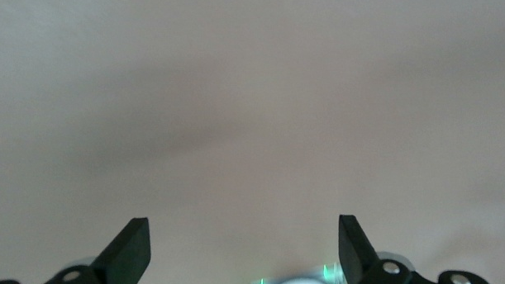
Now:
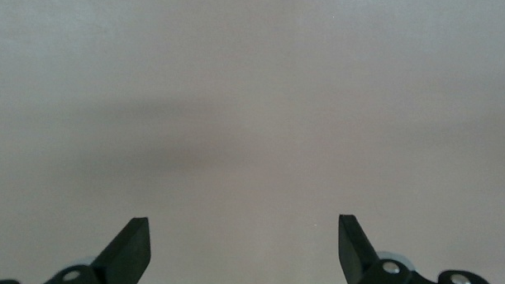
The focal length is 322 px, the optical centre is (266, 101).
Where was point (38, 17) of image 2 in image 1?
out of view
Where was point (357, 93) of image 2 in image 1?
[360, 50]
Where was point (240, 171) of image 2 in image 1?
[251, 152]
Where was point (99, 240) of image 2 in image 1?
hidden
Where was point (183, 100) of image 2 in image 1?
[177, 91]
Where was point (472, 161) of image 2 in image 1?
[488, 99]
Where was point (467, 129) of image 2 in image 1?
[481, 67]
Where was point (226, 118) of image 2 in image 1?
[226, 102]
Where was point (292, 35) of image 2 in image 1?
[281, 0]
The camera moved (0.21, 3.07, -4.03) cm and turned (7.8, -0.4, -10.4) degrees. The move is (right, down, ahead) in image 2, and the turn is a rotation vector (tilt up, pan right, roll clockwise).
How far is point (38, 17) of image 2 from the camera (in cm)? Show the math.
In image 1: out of view, so can't triangulate
Estimated depth ≈ 52.2 cm
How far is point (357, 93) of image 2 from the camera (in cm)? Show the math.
In image 1: (360, 50)
Lens distortion: small
Corrected for the turn = (360, 50) rotated by (-7.8, 0.4, 10.4) degrees = (365, 112)
Disparity in y = 112 − 93 = 19 px
Pixels from centre = 112 − 101 = 11 px
Depth = (focal length × move down − pixels from centre × move ahead) ÷ disparity = (322 × 3.07 − 11 × (-4.03)) ÷ 19 = (988.54 − (-44.33)) ÷ 19 = 1032.87 ÷ 19 = 54.4 cm
